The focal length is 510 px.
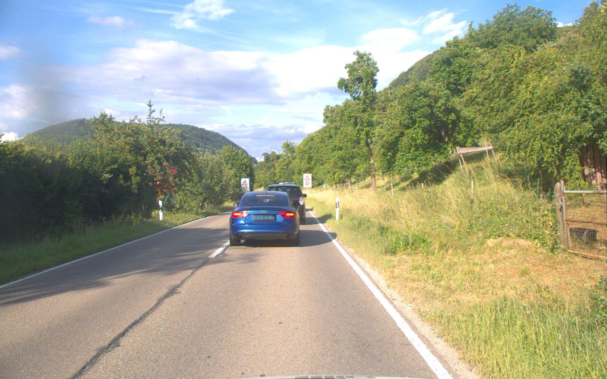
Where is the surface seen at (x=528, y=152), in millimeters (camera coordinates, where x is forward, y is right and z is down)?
(15205, 6554, -977)

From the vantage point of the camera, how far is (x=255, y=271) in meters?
9.30

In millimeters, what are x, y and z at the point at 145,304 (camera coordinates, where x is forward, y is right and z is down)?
(6601, -2111, 1463)

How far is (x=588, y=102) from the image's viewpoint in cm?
1512

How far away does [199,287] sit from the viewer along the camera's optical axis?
25.3 ft

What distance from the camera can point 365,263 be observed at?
1043cm

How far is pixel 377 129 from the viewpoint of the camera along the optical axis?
3267 centimetres

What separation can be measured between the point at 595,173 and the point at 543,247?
913 centimetres

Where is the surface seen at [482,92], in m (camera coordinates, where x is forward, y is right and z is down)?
(18.32, 6.23, -3.22)

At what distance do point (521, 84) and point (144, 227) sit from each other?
14.0 meters

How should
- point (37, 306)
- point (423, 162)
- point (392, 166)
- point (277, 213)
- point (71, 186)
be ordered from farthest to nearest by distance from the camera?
point (392, 166), point (423, 162), point (71, 186), point (277, 213), point (37, 306)

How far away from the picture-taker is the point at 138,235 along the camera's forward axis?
54.5 feet

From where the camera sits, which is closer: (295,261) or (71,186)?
(295,261)

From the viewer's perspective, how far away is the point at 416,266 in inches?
367

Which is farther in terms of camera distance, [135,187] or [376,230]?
[135,187]

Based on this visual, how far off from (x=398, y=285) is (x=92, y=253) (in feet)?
26.3

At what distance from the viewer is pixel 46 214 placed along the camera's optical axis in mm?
20272

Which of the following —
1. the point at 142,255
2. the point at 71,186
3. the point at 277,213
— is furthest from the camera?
the point at 71,186

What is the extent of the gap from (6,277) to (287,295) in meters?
5.08

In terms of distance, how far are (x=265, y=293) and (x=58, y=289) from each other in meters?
3.31

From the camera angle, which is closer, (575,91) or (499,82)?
(575,91)

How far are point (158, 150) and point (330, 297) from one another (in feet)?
88.5

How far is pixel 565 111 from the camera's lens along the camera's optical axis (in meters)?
14.9
